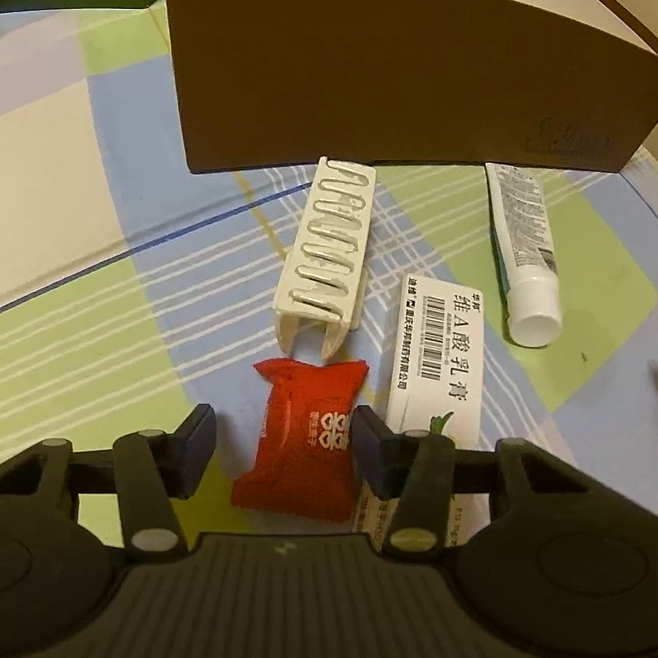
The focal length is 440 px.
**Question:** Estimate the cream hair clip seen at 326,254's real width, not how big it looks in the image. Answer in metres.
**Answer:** Close to 0.031 m.

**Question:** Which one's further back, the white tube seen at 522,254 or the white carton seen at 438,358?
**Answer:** I'd go with the white tube.

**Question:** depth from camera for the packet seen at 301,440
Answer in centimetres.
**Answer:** Roughly 16.6 cm.

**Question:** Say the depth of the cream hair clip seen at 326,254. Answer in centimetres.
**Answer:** 17.4 cm from the camera.

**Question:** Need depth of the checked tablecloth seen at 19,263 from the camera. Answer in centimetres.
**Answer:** That's 21.3 cm.

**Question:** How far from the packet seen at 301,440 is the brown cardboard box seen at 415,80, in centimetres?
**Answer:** Just about 18.0 cm.

